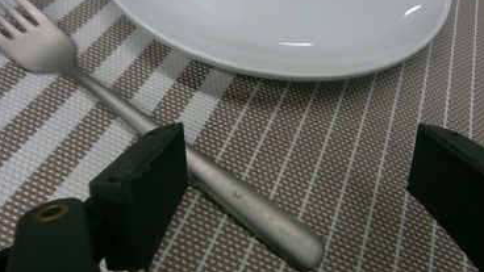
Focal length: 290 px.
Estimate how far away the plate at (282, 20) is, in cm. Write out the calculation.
Real size ≈ 14.9 cm
Edge pixels: (133, 21), (445, 21)
Apparent size = 445 - 133 = 312 px
Distance from the camera = focal length · real size / apparent size = 290 · 14.9 / 312 = 13.8 cm
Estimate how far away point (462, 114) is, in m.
0.142
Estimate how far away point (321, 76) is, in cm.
11.6
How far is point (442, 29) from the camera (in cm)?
17.2
